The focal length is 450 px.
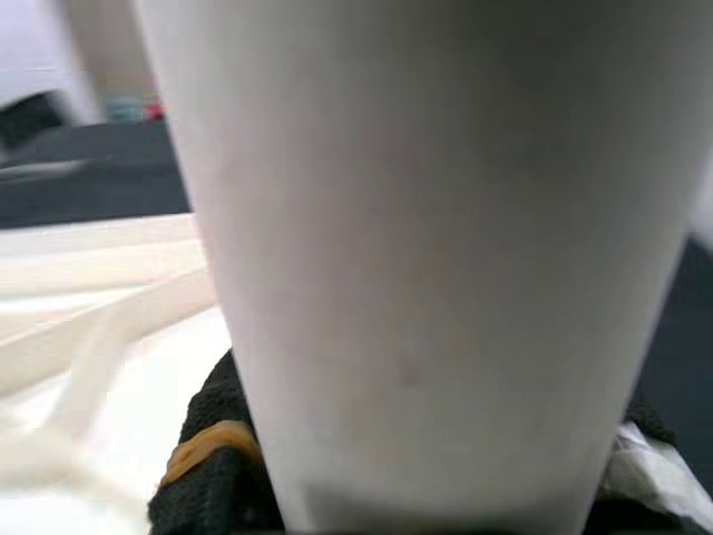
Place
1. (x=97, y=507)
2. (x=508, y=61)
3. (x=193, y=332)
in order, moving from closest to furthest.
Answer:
(x=508, y=61) < (x=97, y=507) < (x=193, y=332)

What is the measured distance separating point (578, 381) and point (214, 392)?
0.174 feet

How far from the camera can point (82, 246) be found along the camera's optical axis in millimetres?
328

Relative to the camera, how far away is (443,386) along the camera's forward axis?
0.051 m

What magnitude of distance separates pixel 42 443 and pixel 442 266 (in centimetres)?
24.2

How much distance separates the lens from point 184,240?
32.6cm

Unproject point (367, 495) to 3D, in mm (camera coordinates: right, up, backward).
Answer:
(1, -32, -63)

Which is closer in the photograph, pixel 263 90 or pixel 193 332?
pixel 263 90

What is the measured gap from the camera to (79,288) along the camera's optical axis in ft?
1.009

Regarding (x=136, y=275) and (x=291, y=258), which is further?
(x=136, y=275)

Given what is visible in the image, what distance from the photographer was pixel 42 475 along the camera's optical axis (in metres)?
0.194

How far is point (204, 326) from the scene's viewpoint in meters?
0.279

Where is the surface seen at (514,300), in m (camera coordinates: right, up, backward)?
(0.016, -0.004, -0.046)

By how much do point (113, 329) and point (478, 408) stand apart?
26.2cm

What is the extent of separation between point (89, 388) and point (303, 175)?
252mm

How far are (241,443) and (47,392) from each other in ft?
0.751

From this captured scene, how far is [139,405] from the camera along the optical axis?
23.2 centimetres

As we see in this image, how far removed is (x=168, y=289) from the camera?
11.03 inches

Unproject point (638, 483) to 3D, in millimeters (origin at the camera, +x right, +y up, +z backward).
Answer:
(40, -31, -65)

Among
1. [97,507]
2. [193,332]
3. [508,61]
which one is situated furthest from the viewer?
[193,332]

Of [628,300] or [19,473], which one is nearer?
[628,300]

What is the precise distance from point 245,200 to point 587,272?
3.6 cm

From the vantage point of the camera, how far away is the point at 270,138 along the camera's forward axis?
4.3 centimetres
